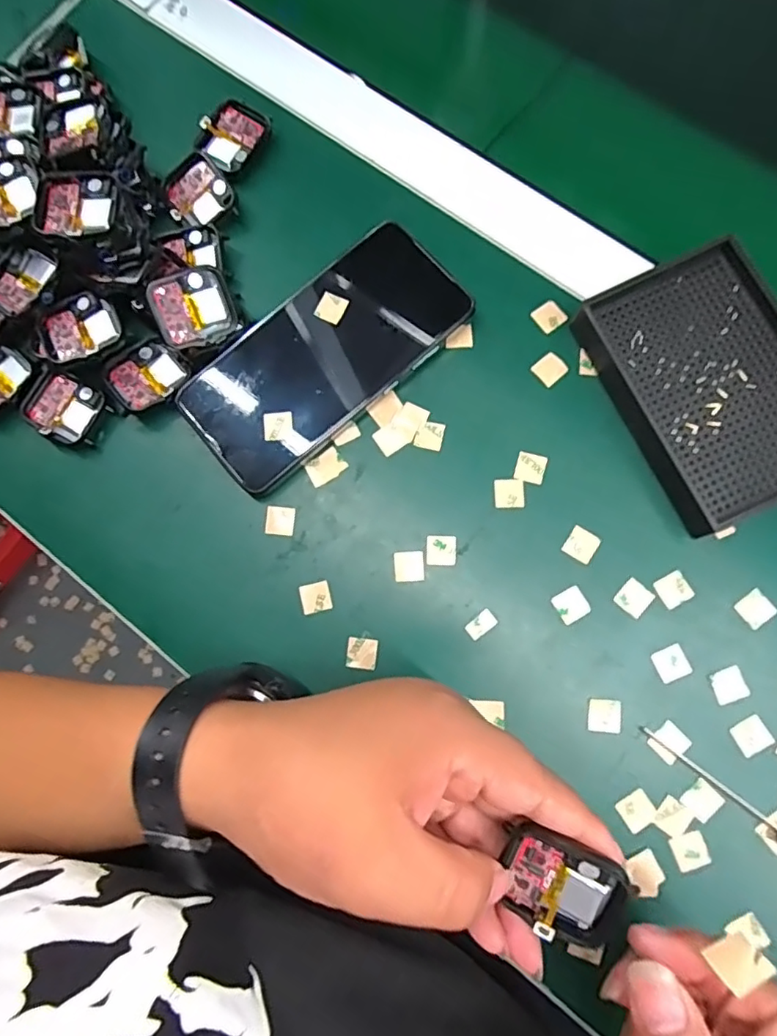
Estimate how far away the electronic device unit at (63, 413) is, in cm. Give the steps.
Edges: (22, 402), (92, 442)
Actual size across the line of sight: about 4.6 cm
Size in pixels = sqrt((92 - 22)^2 + (442 - 402)^2) = 81 px
Focal length: about 570 px
Distance = focal length * actual size / size in pixels = 570 * 4.6 / 81 = 32.4 cm
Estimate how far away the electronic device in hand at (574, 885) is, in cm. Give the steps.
Edges: (498, 859), (624, 914)
Actual size across the line of sight: about 5.1 cm
Size in pixels = sqrt((624 - 498)^2 + (914 - 859)^2) = 137 px
Distance = focal length * actual size / size in pixels = 570 * 5.1 / 137 = 21.2 cm
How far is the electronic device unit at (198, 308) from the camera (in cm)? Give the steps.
Edges: (155, 322), (230, 296)
Actual size across the line of sight: about 4.3 cm
Size in pixels = sqrt((230 - 155)^2 + (322 - 296)^2) = 79 px
Distance = focal length * actual size / size in pixels = 570 * 4.3 / 79 = 31.0 cm
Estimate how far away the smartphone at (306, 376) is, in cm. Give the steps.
Edges: (212, 453), (438, 263)
Actual size across the line of sight: about 16.5 cm
Size in pixels = sqrt((438 - 212)^2 + (453 - 263)^2) = 295 px
Distance = focal length * actual size / size in pixels = 570 * 16.5 / 295 = 31.9 cm
